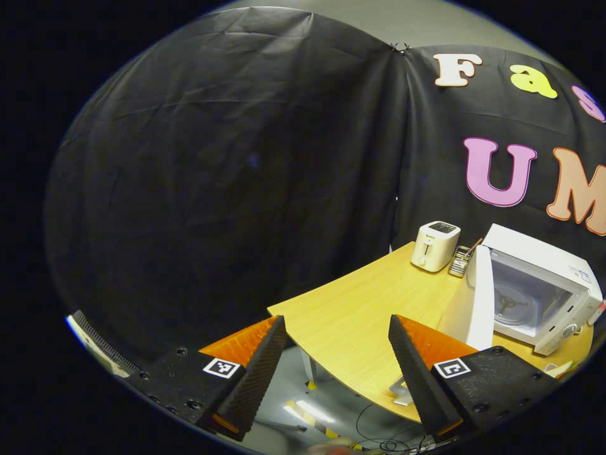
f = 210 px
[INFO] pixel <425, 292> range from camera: 49 cm.
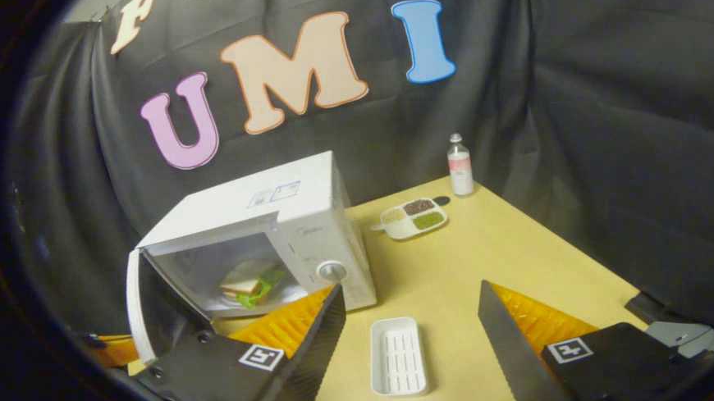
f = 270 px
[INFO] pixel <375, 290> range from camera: 47 cm.
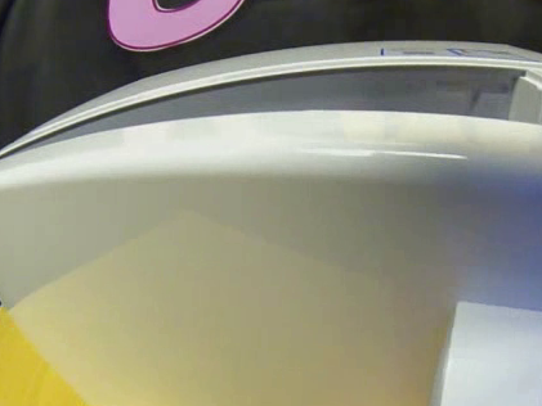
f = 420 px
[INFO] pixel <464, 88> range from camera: 17 cm.
